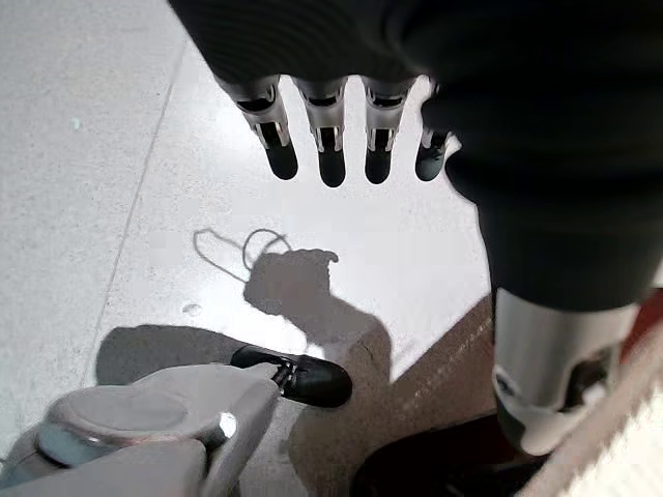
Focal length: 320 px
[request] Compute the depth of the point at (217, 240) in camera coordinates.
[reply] 51.7 centimetres
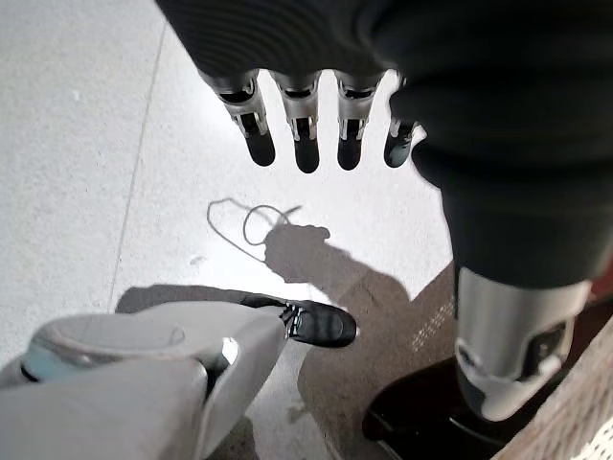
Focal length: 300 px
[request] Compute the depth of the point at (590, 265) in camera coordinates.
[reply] 6.1 centimetres
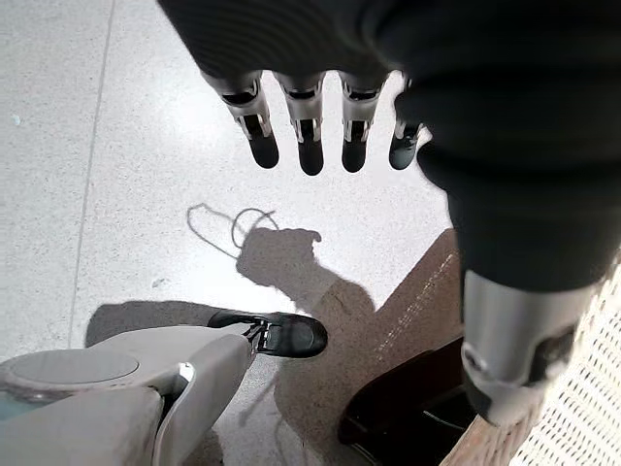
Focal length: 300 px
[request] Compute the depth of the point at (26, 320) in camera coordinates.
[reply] 44.6 centimetres
